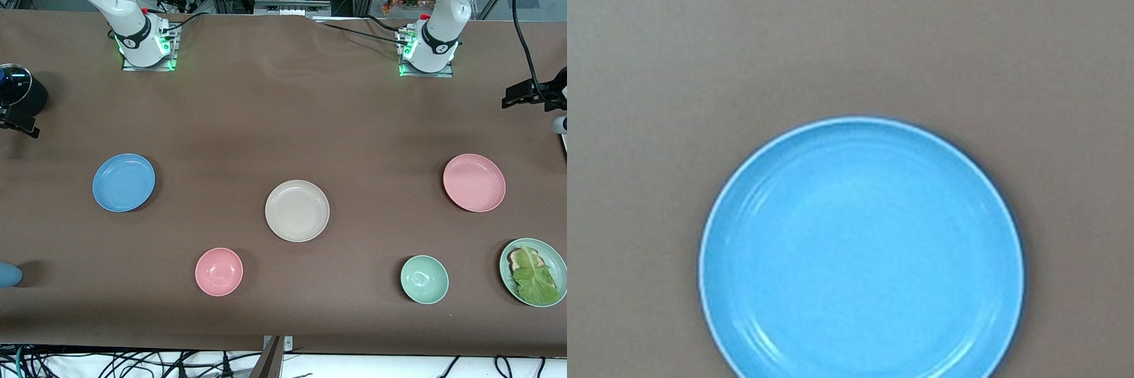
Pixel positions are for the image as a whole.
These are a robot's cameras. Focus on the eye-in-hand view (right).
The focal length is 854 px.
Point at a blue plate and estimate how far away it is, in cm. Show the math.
Position in the image: (860, 278)
Edges: (699, 275), (1025, 275)
Size in the image = 1025 - 699 = 326 px
Real size ~ 20.3 cm
Distance = focal length * real size / size in the image = 854 * 20.3 / 326 = 53.2 cm
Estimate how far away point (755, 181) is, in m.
0.523
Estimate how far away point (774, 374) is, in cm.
55.1
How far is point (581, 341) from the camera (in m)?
0.561
